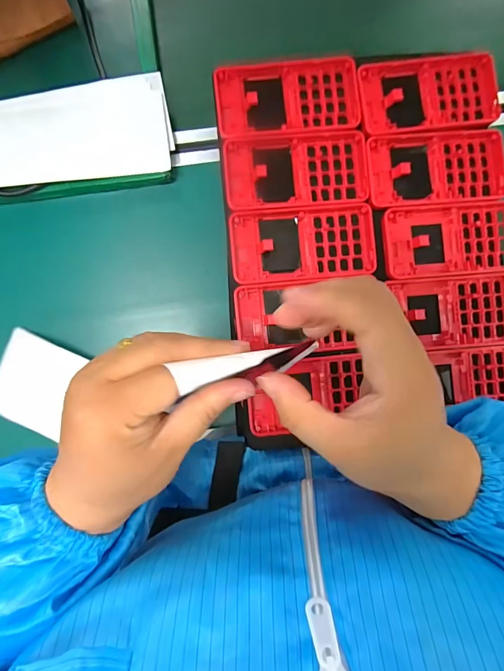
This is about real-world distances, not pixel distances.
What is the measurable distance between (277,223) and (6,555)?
29.3cm

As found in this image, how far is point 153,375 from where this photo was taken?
0.590 ft

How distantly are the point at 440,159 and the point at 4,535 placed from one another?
1.370ft

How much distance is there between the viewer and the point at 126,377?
0.582ft

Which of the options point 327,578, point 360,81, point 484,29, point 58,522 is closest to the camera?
point 327,578

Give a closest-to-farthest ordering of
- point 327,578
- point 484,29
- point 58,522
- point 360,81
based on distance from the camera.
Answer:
1. point 327,578
2. point 58,522
3. point 360,81
4. point 484,29

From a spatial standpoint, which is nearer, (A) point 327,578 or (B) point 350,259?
(A) point 327,578

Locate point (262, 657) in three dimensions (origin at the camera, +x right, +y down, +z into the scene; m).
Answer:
(0.004, 0.129, 0.152)

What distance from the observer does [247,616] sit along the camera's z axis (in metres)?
0.164

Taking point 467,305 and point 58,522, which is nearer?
point 58,522

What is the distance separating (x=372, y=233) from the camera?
32.6cm

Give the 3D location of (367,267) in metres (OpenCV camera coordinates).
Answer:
(0.101, -0.059, 0.329)

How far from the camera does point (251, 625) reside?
0.161 m

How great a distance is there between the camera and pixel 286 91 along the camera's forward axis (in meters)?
0.338

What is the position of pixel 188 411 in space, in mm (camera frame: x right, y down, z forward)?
(-31, 38, 188)

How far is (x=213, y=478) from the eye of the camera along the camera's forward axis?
0.329m

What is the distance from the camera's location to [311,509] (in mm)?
215

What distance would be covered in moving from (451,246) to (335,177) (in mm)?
121

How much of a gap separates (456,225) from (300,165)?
149 mm

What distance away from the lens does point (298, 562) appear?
182 millimetres

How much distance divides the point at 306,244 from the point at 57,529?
0.273 meters

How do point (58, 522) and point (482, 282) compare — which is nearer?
point (58, 522)

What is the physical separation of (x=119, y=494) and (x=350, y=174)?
30.9 cm
